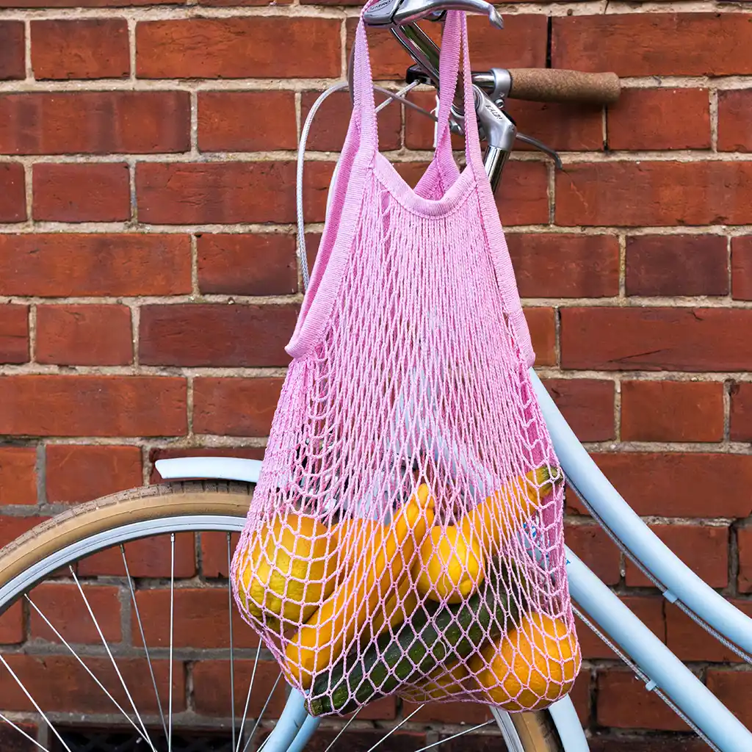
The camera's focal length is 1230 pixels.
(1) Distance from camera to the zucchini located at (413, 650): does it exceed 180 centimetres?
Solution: No.
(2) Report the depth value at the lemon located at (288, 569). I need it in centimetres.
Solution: 95.9 centimetres.
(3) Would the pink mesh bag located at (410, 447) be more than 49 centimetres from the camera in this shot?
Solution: Yes.
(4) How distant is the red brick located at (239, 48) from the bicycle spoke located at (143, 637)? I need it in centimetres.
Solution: 66.7 centimetres.
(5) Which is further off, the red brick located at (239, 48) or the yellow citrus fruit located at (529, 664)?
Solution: The red brick.
